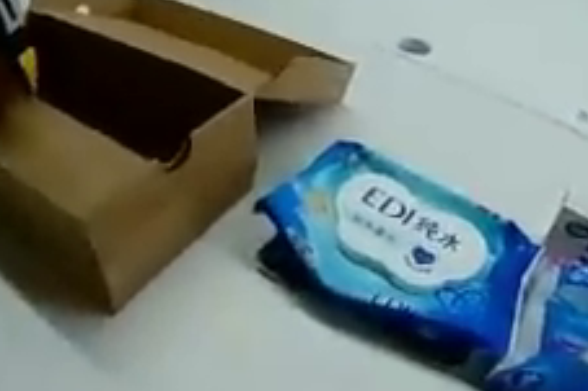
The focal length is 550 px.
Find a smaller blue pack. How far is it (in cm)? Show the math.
Position in the image: (376, 239)
Edge pixels: (276, 189), (513, 312)
Size in pixels = √((513 - 276)² + (312 - 189)²) = 267 px
True size ≈ 17.4 cm
Distance = focal length · true size / size in pixels = 550 · 17.4 / 267 = 35.8 cm
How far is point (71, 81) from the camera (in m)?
0.494
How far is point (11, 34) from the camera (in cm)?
41.4
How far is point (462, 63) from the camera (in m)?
0.599
